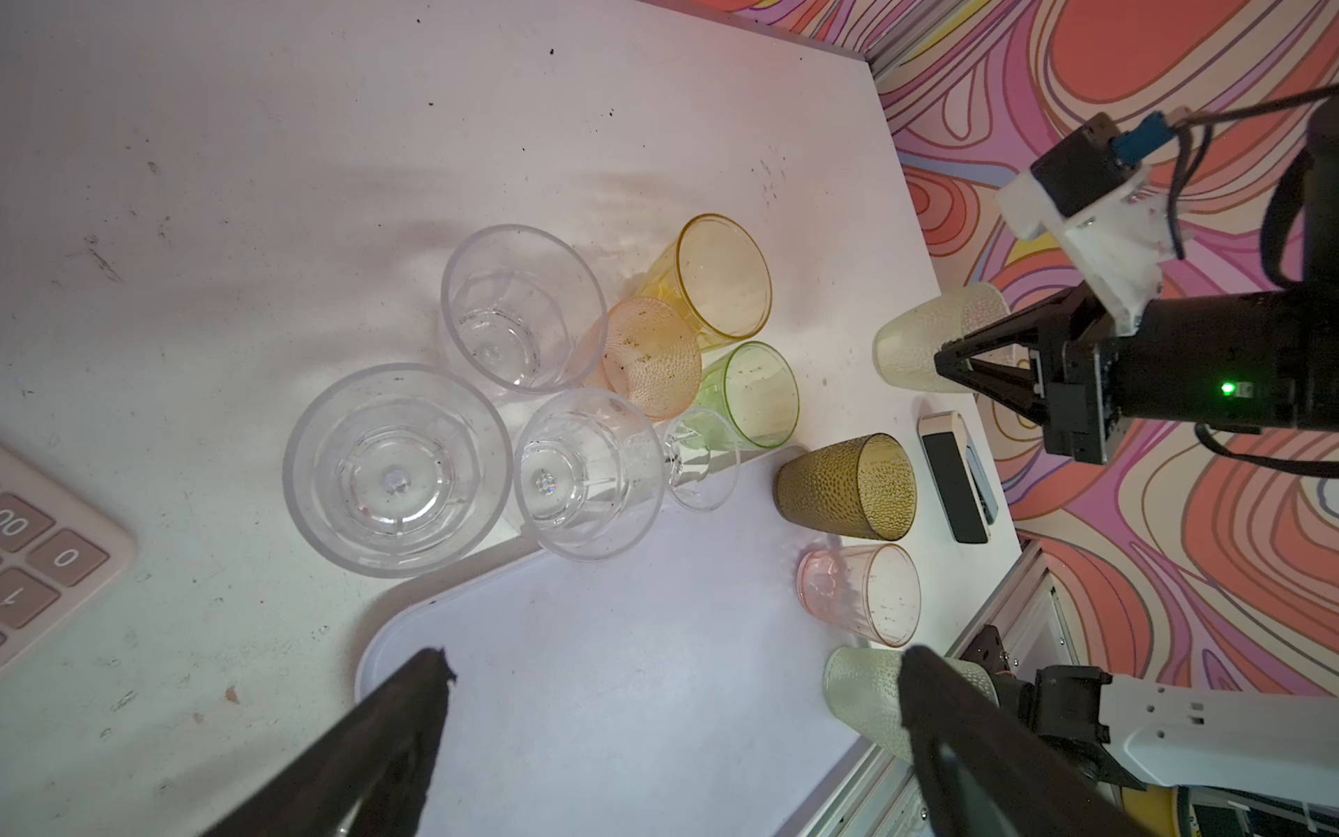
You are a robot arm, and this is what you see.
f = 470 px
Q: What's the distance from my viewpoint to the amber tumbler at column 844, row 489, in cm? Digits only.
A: 35.1
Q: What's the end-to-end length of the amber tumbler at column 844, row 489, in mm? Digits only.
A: 111
